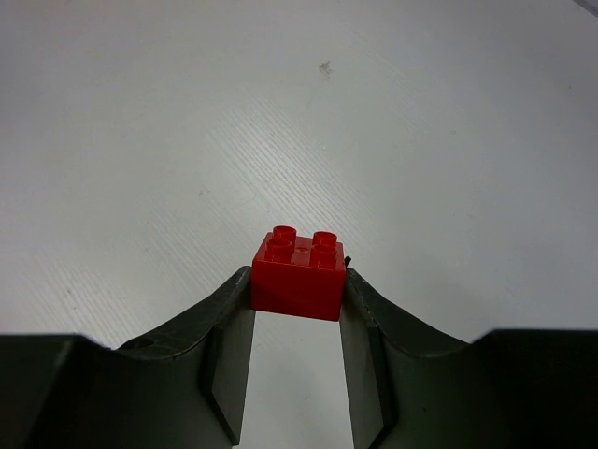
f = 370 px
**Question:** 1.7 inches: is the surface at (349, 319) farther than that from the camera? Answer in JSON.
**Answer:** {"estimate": true}

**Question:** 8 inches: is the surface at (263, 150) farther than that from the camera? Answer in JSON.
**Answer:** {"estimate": true}

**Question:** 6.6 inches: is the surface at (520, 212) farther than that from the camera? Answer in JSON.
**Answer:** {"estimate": true}

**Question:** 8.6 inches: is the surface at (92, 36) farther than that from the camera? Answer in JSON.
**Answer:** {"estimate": true}

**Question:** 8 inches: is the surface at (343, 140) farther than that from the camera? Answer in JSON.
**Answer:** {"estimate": true}

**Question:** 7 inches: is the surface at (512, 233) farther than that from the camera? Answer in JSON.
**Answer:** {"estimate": true}

